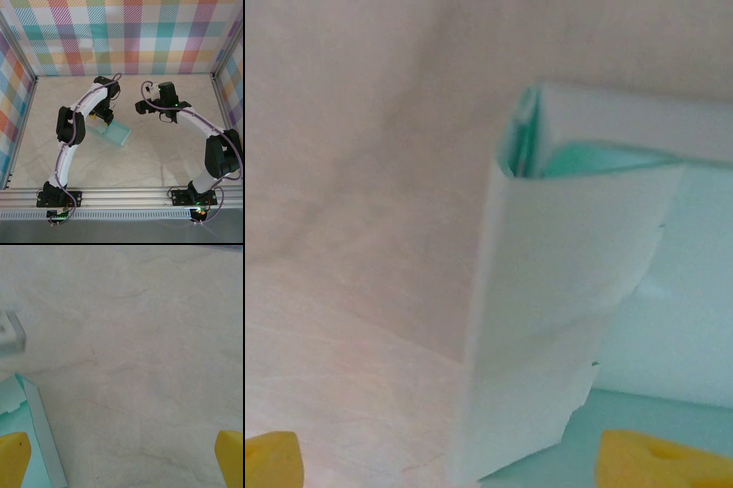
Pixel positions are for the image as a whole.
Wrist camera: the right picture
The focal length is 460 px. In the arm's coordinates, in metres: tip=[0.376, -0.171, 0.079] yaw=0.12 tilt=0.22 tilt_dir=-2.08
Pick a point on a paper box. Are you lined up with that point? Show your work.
Paper box: at (545, 315)
Spot straight below the gripper: (457, 393)
Gap right in the image ≈ 0.019 m
Gap up in the image ≈ 0.021 m
Image right, in the arm's axes = (cos(yaw), sin(yaw)) = (cos(0.12), sin(0.12)) = (0.993, 0.120)
Image up, in the arm's axes = (-sin(yaw), cos(yaw)) = (-0.120, 0.993)
Move = gap right · image right + gap up · image up = 0.019 · (0.993, 0.120) + 0.021 · (-0.120, 0.993) = (0.016, 0.023) m
New position = tip + move = (0.376, -0.171) + (0.016, 0.023) = (0.392, -0.148) m
Length of the move = √(0.016² + 0.023²) = 0.028 m
Lined up (within 0.02 m)? 0.028 ≥ 0.02, so no
